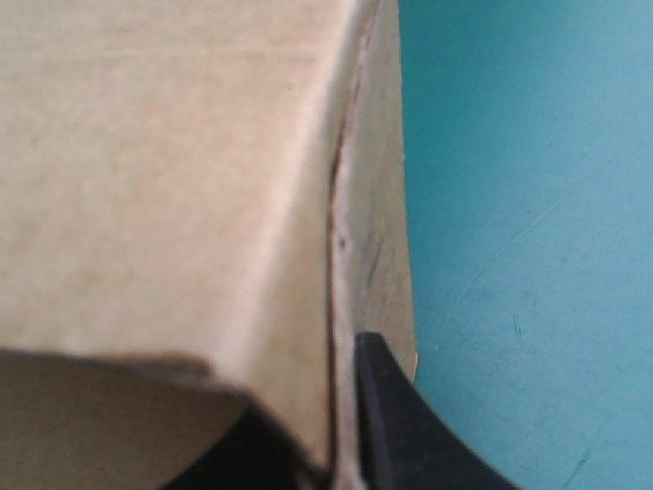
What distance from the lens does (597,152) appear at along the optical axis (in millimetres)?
264

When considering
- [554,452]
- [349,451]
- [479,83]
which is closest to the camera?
[349,451]

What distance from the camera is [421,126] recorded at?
0.296 meters

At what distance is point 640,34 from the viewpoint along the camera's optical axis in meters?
0.286

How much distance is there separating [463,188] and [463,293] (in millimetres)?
54

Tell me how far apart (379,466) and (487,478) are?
1.3 centimetres

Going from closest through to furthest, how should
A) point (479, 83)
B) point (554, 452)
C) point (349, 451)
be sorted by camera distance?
point (349, 451), point (554, 452), point (479, 83)

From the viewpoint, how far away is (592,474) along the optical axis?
20.9 centimetres

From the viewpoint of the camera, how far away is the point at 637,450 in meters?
0.209

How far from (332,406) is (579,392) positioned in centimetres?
16.2

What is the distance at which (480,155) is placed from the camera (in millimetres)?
279

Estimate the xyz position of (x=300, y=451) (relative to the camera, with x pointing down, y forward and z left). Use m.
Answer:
(0.027, 0.078, 0.003)

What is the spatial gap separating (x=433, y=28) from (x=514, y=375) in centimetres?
20.1

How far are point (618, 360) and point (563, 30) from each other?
0.577ft

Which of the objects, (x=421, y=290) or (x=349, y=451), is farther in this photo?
(x=421, y=290)

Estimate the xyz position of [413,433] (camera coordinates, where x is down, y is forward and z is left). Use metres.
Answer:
(0.027, 0.082, -0.012)

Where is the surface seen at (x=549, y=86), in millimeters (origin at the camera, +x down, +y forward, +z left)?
(-80, 286, -112)

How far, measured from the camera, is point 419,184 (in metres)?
0.281

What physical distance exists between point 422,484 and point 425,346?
0.587ft

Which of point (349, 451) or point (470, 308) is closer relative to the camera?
point (349, 451)

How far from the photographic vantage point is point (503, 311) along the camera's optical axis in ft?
0.798

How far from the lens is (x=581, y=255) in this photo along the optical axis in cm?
24.5
